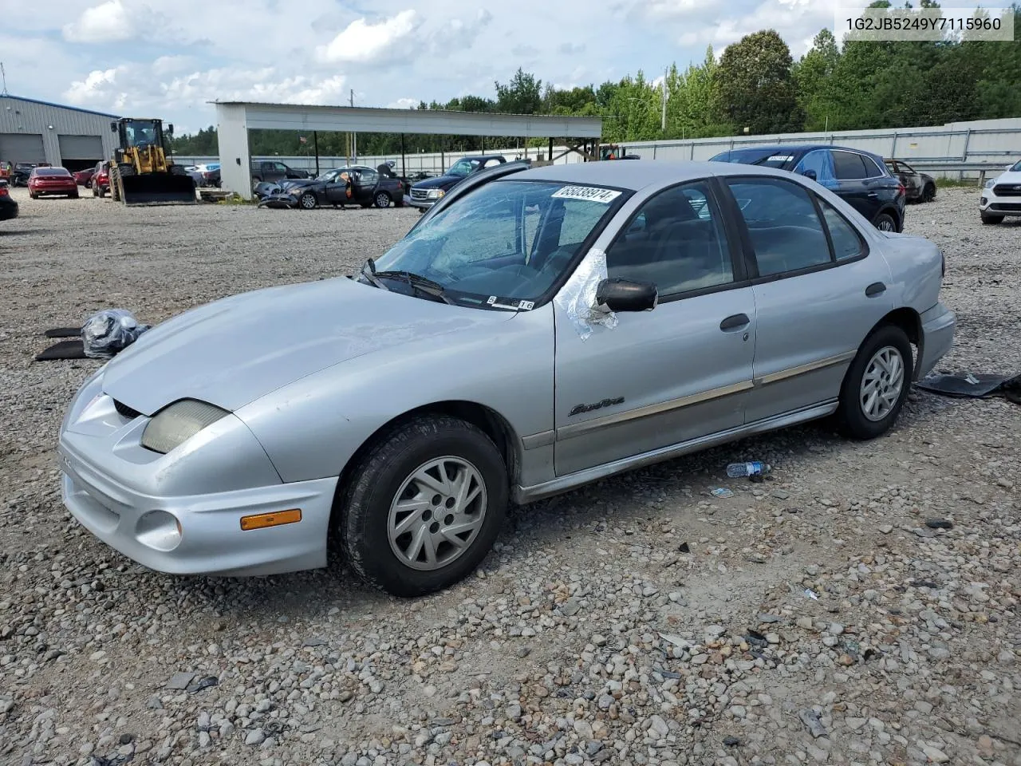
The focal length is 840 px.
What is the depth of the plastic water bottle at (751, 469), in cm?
440.6
